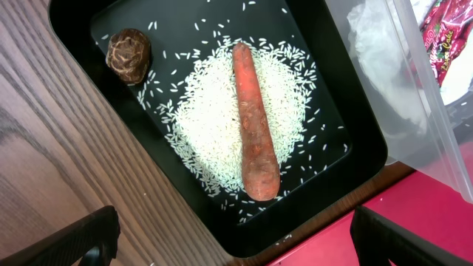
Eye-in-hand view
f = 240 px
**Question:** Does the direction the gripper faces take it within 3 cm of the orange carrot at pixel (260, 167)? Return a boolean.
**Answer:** false

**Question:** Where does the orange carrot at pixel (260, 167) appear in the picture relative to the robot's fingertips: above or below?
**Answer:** above

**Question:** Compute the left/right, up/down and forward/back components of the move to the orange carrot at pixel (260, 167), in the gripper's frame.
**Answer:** right: 2.2 cm, down: 5.1 cm, forward: 11.1 cm

